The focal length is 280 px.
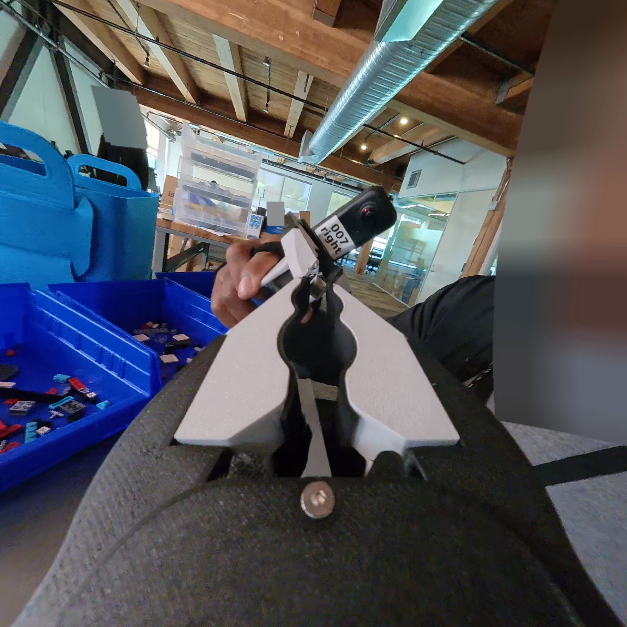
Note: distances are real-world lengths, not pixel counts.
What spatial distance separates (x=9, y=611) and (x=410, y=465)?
319 millimetres

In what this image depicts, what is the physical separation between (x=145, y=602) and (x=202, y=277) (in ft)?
2.63

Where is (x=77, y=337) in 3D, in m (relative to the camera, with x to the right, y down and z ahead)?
(-0.327, 0.033, 0.390)

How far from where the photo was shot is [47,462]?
0.874 ft

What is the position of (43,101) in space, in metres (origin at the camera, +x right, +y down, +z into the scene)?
(-4.484, -3.522, 4.664)

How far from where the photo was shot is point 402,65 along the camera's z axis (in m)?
2.20

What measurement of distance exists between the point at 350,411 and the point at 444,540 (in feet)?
0.10

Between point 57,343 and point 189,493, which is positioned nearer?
point 189,493

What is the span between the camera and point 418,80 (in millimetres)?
3278

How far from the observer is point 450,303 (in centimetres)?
40.9

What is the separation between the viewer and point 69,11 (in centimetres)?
416.5

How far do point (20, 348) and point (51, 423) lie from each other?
198 mm

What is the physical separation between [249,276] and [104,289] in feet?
1.52

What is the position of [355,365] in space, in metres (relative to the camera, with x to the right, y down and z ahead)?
(0.013, 0.016, 0.083)

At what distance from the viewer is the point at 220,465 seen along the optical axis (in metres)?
0.06

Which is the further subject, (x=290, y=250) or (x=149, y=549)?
(x=290, y=250)

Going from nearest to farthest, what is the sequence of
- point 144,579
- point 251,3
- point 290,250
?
point 144,579, point 290,250, point 251,3

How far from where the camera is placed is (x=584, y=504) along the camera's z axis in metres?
0.20

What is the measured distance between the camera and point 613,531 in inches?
7.29

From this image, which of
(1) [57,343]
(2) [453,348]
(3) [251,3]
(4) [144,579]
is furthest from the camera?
(3) [251,3]

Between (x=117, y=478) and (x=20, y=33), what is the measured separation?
7.23m

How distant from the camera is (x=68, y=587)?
44 mm
